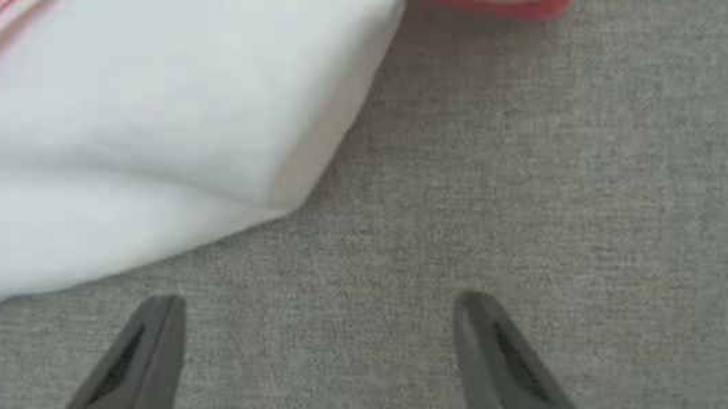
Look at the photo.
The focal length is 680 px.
**Estimate depth: the spot at pixel (388, 235).**
13.1cm

**I want to know how far the spot at pixel (281, 96) is from the camera.**
9.2cm

**In terms of distance from the camera, by what margin does the spot at pixel (66, 325) exceed the spot at pixel (61, 173)?**
2.4cm

**If I'm looking through this camera, how far away is the spot at pixel (32, 373)?**
13.9cm

**The spot at pixel (627, 187) is how far from the camera?**
12.8cm

**Is the spot at pixel (641, 308) less than 6cm away from where the picture was taken? Yes or no?**
no

